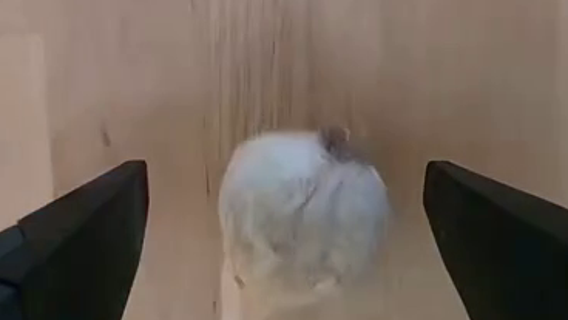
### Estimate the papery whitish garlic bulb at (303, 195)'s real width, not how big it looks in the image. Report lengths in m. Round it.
0.03

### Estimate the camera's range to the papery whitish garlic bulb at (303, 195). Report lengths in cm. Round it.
10

